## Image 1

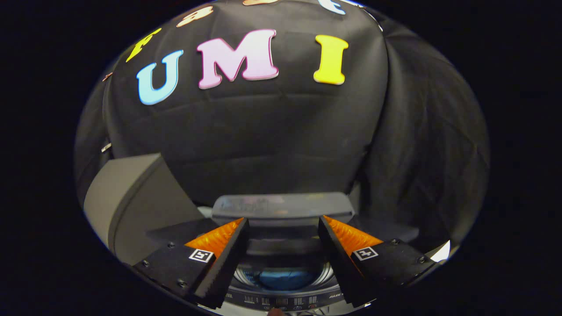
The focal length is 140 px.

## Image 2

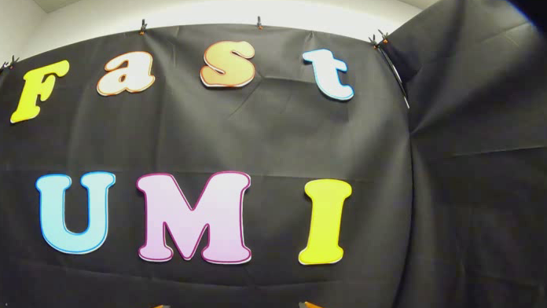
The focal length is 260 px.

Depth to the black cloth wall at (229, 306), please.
The distance between the camera and the black cloth wall at (229, 306) comes out to 26.0 in.

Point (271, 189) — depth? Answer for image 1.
The image puts point (271, 189) at a depth of 35.9 in.

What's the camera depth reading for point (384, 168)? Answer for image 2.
Point (384, 168) appears at a camera distance of 34.8 in.

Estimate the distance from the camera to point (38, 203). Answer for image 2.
Point (38, 203) appears at a camera distance of 24.7 in.

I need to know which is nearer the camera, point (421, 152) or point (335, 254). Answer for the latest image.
In the depth comparison of point (421, 152) and point (335, 254), the closer one is point (335, 254).

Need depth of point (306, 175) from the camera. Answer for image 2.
The z-distance from the camera to point (306, 175) is 32.3 in.

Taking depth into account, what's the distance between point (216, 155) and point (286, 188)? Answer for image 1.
Taking depth into account, point (216, 155) and point (286, 188) are 19.3 in apart.

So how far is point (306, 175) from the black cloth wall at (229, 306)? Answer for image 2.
In the real scene, point (306, 175) and the black cloth wall at (229, 306) are separated by 21.2 in, point to point.

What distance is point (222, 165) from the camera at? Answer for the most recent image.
Point (222, 165) appears at a camera distance of 30.9 in.

